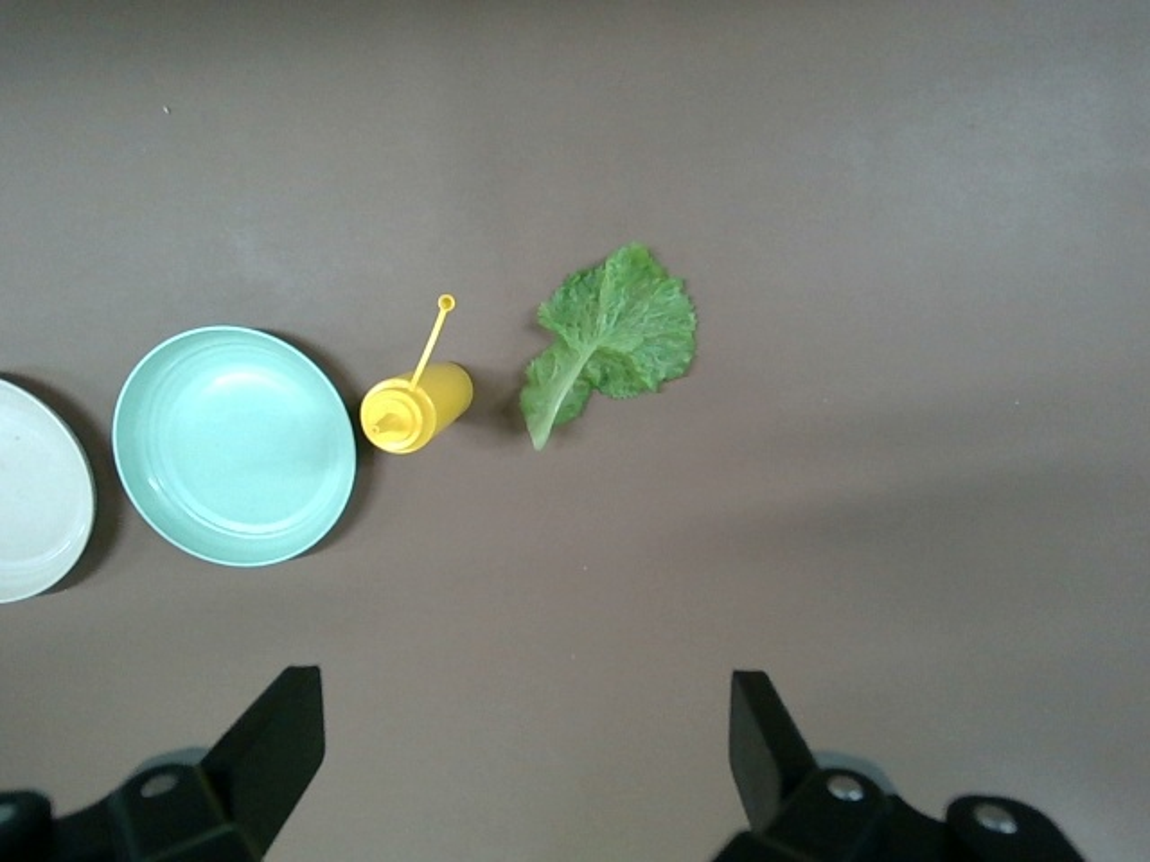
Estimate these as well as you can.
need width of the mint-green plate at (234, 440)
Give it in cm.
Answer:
That'd be about 19.5 cm.
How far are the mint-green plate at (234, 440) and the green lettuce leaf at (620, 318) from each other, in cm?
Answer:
They're about 33.5 cm apart.
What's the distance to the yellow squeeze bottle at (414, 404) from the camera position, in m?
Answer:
Its depth is about 0.423 m.
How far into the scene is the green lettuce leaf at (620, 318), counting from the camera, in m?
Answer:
Maybe 0.539 m.
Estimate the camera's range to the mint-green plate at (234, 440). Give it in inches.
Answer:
22.7 in from the camera.
